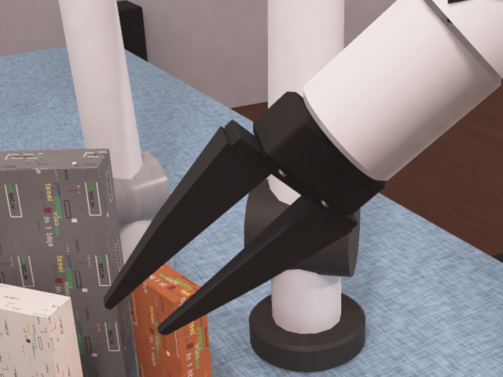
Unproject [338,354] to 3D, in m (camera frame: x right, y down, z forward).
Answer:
(0.098, 0.188, 0.971)

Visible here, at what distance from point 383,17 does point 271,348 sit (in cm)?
63.8

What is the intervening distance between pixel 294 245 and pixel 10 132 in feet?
4.701

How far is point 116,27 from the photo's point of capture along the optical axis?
106.6cm

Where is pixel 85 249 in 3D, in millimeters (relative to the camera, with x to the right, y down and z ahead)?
(-165, 61, 855)

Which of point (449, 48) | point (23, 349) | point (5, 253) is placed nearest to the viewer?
point (449, 48)

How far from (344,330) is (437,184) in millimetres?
2445

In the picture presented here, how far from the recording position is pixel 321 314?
3.211 feet

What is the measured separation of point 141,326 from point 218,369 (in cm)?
14.1

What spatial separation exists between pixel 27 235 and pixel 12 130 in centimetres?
99.3

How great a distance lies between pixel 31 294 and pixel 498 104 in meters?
3.681

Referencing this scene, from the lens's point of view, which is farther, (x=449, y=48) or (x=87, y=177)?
(x=87, y=177)

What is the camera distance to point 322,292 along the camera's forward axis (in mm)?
968

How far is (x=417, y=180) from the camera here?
3.391m

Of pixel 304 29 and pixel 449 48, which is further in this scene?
pixel 304 29

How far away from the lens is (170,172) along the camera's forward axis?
1539 millimetres

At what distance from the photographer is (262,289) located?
1149mm

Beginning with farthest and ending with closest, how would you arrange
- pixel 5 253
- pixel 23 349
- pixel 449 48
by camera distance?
1. pixel 5 253
2. pixel 23 349
3. pixel 449 48

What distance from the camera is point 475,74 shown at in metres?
0.378

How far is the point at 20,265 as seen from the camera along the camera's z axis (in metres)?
0.866

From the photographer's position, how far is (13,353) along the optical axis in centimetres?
81.3

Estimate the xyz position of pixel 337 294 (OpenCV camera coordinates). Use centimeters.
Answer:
(9.9, 12.2, 98.7)
